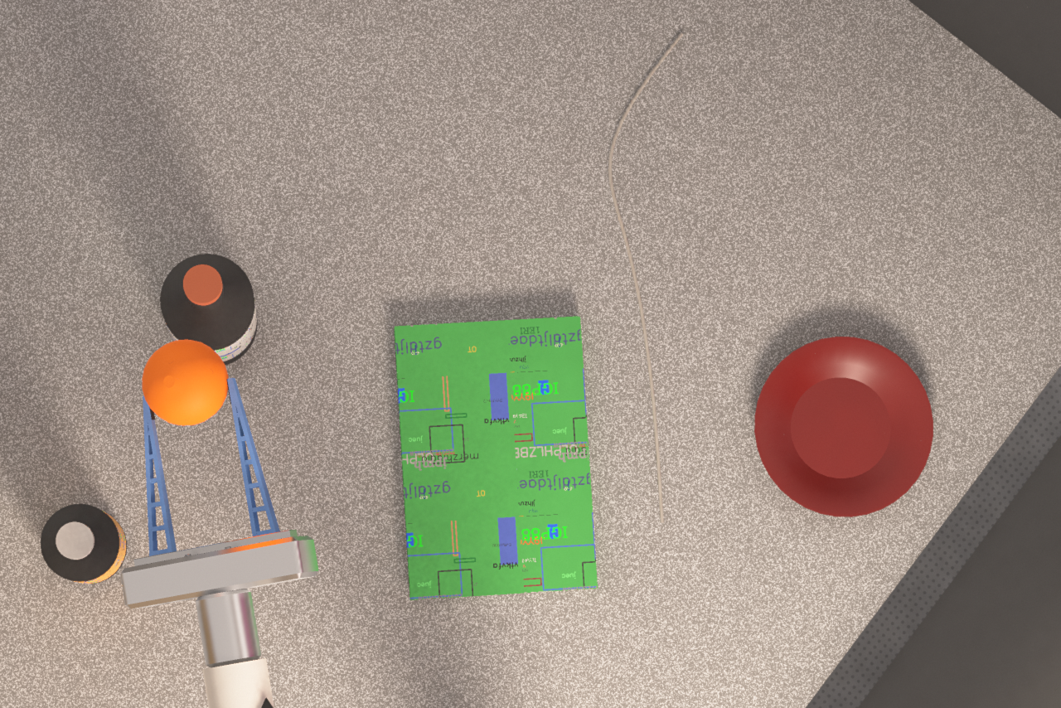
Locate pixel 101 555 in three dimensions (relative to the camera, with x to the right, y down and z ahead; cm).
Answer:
(-35.1, 16.4, 244.5)

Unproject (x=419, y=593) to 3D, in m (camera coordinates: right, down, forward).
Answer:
(-0.096, 0.207, 2.584)

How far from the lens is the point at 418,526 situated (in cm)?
258.9

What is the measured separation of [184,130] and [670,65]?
0.434 m

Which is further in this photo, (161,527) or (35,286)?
(35,286)

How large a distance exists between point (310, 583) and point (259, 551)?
31.3 cm

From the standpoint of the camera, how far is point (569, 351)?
8.574ft

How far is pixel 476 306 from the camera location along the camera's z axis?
262.9cm

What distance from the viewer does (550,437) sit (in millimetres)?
2605

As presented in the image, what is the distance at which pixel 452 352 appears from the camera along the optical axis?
2605mm

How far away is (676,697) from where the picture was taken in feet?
8.564

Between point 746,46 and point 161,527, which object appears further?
point 746,46

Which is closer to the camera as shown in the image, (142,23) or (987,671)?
(142,23)

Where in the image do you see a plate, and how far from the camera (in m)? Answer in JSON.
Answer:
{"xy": [844, 426], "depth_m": 2.640}

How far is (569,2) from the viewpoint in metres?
2.660

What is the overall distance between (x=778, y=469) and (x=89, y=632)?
615 millimetres

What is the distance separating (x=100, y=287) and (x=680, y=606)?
0.578m

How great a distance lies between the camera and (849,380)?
2644 mm
